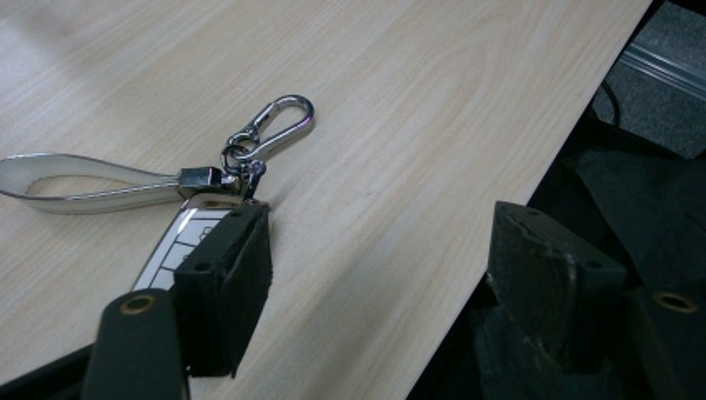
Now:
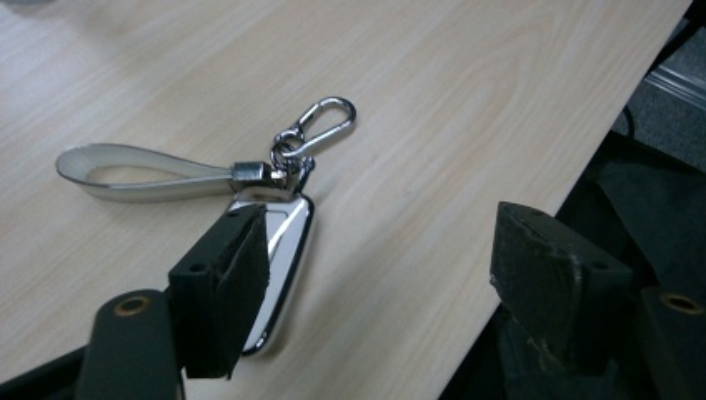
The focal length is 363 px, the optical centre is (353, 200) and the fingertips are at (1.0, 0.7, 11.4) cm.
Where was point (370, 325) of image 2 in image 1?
[328, 335]
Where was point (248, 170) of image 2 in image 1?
[196, 177]
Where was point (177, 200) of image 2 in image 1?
[125, 210]
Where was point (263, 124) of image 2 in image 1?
[217, 126]
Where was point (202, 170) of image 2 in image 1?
[151, 178]
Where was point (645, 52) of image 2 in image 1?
[615, 38]
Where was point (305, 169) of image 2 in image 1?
[255, 173]
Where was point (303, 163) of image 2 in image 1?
[253, 167]
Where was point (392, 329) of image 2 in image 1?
[351, 337]
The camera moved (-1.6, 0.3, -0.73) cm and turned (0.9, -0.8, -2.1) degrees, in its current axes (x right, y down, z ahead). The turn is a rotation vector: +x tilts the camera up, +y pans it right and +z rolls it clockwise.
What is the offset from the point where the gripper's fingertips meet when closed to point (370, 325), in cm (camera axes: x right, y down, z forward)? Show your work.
Match in image 1: (328, 335)
Lens distortion: small
Corrected for the turn = (328, 335) rotated by (-0.9, 0.8, 2.1) degrees = (328, 340)
Shift in x = 328 - 370 = -42 px
Pixels from centre = 328 - 353 = -25 px
Depth = (focal length × move right - pixels from centre × move ahead) / shift = (363 × (-1.6) - (-25) × (-0.73)) / (-42) = (-580.8 - 18.25) / (-42) = -599.05 / (-42) = 14.3 cm
Right of the camera = (x - centre x) × depth / focal length = (370 - 353) × 14.3 / 363 = 0.7 cm
Down from the camera = (y - centre y) × depth / focal length = (325 - 200) × 14.3 / 363 = 4.9 cm
From the fingertips = (right, down, depth) - fingertips = (0.7, 4.9, 14.3) - (1.0, 0.7, 11.4) = (-0.3, 4.2, 2.9) cm
Would closing now pinch that exact spot? no
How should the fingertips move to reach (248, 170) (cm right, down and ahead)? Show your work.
Match in image 1: (196, 177)
Lens distortion: small
Corrected for the turn = (196, 177) rotated by (-0.9, 0.8, 2.1) degrees = (203, 177)
Shift in x = 203 - 248 = -45 px
Pixels from centre = 203 - 353 = -150 px
Depth = (focal length × move right - pixels from centre × move ahead) / shift = (363 × (-1.6) - (-150) × (-0.73)) / (-45) = (-580.8 - 109.5) / (-45) = -690.3 / (-45) = 15.3 cm
Right of the camera = (x - centre x) × depth / focal length = (248 - 353) × 15.3 / 363 = -4.4 cm
Down from the camera = (y - centre y) × depth / focal length = (170 - 200) × 15.3 / 363 = -1.3 cm
From the fingertips = (right, down, depth) - fingertips = (-4.4, -1.3, 15.3) - (1.0, 0.7, 11.4) = (-5.4, -2.0, 3.9) cm
Would closing now pinch that exact spot? no
